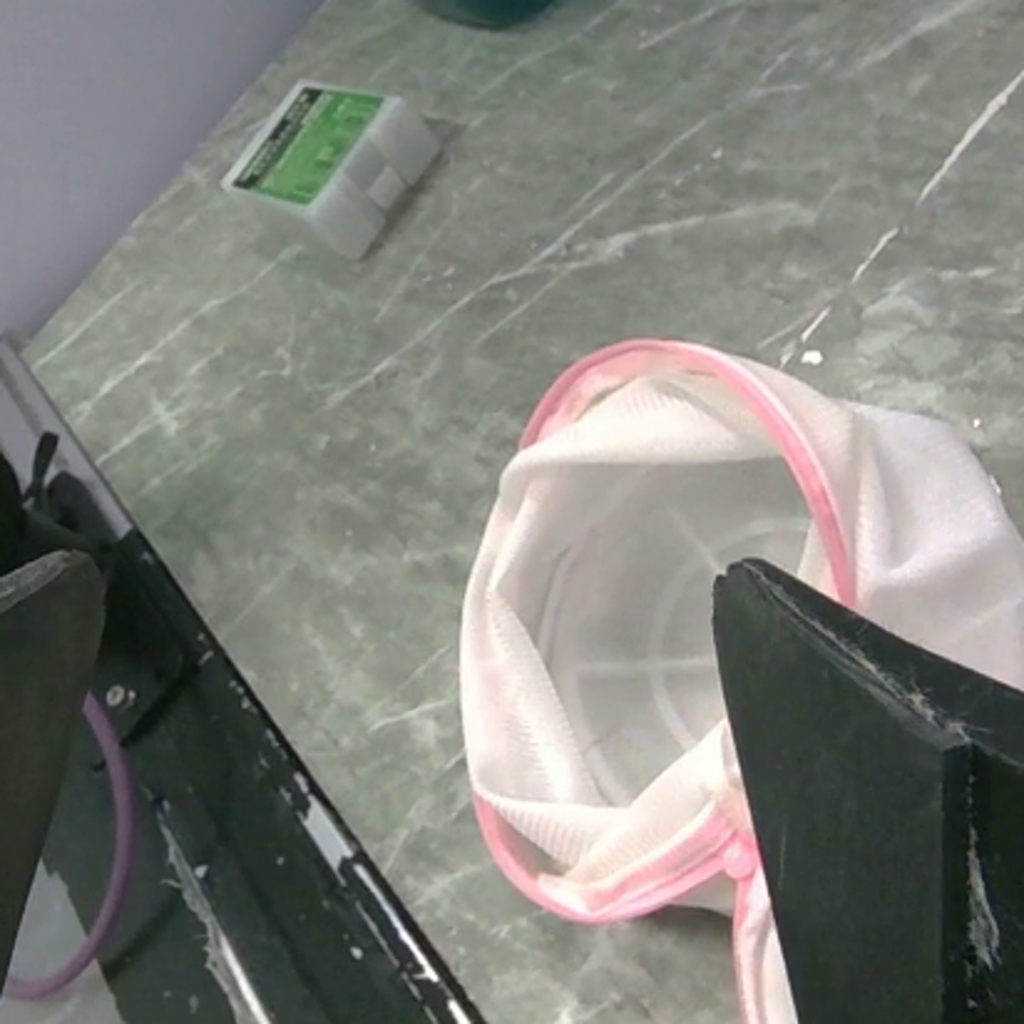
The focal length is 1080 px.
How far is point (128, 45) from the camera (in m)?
0.738
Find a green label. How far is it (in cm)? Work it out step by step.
Pixel: (316, 132)
Edges: (272, 195), (343, 93)
Span in the image = sqrt((343 - 272)^2 + (195 - 93)^2) = 124 px
Physical span ≈ 7.3 cm
Distance = focal length * physical span / span in the image = 1080 * 7.3 / 124 = 63.6 cm
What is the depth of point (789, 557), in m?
0.359
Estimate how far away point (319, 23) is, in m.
0.767
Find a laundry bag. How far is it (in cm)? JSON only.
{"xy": [689, 468], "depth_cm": 35.9}
